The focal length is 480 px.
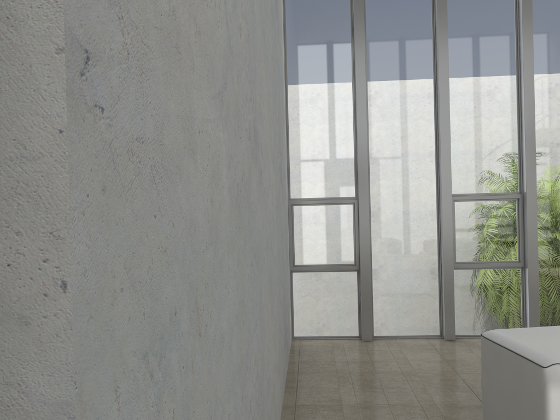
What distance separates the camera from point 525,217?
5.36 m

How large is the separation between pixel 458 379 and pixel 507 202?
2.24 metres

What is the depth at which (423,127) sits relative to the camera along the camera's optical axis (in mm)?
5509

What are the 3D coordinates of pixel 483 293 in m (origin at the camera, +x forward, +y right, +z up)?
(5.48, 2.30, -0.94)

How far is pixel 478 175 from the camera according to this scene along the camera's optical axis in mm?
5473

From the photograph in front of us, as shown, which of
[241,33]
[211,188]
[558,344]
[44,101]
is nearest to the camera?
[44,101]

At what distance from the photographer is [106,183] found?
62 cm

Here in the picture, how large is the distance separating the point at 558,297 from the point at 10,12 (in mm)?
6089

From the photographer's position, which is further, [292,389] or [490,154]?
[490,154]

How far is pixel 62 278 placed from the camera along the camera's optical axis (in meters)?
0.53

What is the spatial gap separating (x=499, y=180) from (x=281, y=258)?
2868mm

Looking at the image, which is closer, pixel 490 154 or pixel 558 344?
pixel 558 344

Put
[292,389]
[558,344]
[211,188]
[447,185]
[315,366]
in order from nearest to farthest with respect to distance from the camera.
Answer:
[211,188] → [558,344] → [292,389] → [315,366] → [447,185]

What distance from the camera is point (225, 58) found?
1.56 meters

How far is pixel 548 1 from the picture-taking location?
5.41 meters

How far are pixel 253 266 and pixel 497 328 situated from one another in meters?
4.34

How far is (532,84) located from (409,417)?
3.86 m

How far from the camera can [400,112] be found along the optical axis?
18.1 ft

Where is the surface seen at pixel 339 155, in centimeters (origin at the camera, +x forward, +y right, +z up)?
(557, 68, 63)

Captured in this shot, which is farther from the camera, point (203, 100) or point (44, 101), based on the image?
point (203, 100)

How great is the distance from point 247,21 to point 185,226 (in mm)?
1457

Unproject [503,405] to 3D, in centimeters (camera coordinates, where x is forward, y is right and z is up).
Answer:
(286, 132, -115)

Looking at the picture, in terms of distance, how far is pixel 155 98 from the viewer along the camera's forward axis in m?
0.83
